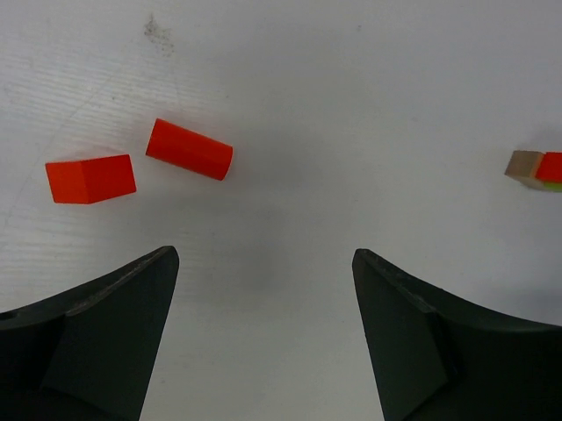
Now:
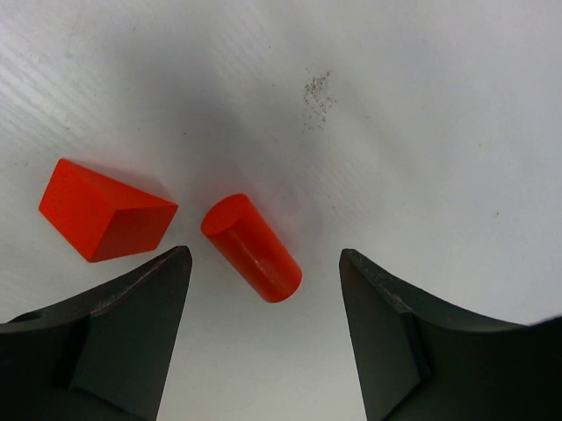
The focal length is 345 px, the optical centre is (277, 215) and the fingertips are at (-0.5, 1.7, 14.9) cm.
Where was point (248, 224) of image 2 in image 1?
[173, 134]
